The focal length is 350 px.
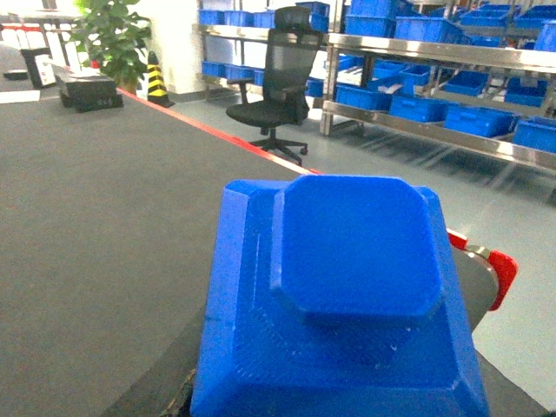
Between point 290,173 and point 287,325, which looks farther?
point 290,173

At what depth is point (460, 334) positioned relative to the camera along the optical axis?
6.4 cm

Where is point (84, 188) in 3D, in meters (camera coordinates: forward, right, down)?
(0.623, -0.359, -0.053)

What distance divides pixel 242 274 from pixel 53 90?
1.508 metres

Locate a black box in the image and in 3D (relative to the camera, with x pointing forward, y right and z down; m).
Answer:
[88,89], at (1.009, -0.573, -0.371)

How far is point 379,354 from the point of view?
61mm

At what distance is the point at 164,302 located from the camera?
0.383m

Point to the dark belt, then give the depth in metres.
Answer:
(96,218), 0.532 metres

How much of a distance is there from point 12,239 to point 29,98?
90.5 centimetres

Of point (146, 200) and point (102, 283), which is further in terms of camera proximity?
point (146, 200)

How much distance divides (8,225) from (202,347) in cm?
58.6

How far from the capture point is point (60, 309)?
36.7cm

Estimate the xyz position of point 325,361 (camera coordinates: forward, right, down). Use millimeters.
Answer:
(60, 7, 25)

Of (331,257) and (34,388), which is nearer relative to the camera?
(331,257)

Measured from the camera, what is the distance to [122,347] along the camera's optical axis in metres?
0.331

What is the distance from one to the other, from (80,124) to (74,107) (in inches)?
5.04

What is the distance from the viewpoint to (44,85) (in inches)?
49.87

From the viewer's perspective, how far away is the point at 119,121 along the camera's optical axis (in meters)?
0.969

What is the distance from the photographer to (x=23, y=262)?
431 millimetres
